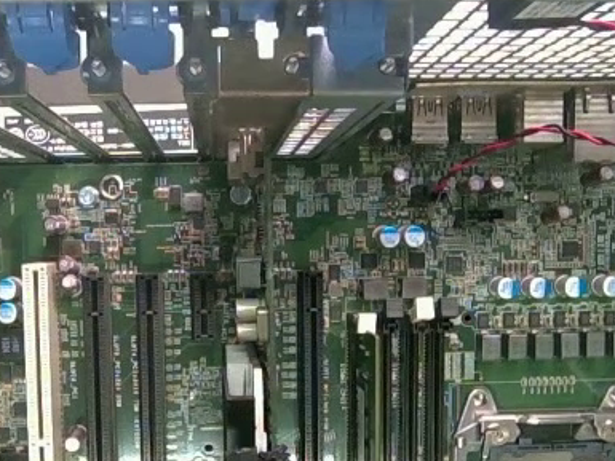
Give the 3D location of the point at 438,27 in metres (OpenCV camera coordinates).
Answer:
(0.032, -0.051, 0.166)

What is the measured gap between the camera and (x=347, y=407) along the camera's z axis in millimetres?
247

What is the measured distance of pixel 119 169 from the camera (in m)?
0.237

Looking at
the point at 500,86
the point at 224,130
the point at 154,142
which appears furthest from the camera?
the point at 500,86

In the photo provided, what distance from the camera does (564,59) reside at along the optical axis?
20.0cm

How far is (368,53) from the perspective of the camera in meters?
0.131

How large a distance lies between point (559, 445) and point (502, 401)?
0.029m

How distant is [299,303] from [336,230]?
3.2 centimetres

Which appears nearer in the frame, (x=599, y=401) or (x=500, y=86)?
(x=500, y=86)

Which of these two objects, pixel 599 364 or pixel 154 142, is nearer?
pixel 154 142

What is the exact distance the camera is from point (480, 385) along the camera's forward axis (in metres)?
0.255

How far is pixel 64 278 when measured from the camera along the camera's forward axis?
224 millimetres

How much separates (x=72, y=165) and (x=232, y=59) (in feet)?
0.410

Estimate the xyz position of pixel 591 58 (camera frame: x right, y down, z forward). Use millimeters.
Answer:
(83, -51, 200)

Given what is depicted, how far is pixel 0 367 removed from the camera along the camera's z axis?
0.228 metres

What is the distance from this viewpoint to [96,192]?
9.28 inches

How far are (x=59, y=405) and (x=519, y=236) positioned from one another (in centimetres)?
19.1
